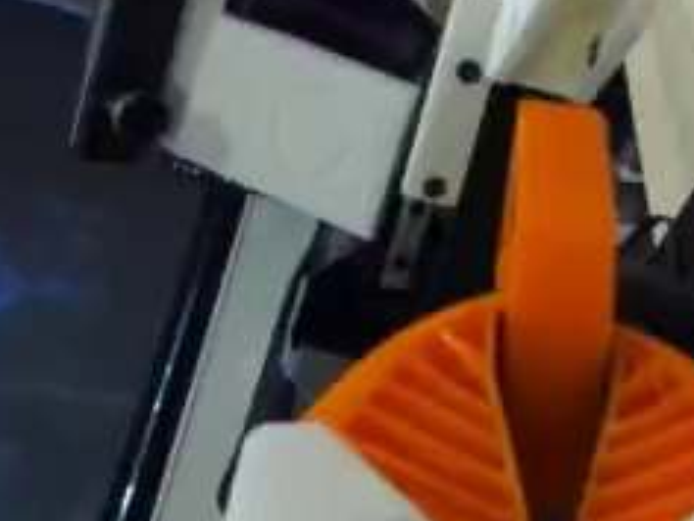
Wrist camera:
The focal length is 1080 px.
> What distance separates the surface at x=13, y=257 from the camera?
It's about 2995 millimetres away.
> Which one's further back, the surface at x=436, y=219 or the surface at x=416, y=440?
I'd go with the surface at x=436, y=219.
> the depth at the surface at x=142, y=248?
Depth: 3139 millimetres.
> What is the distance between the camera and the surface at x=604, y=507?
Somewhere near 154 millimetres.
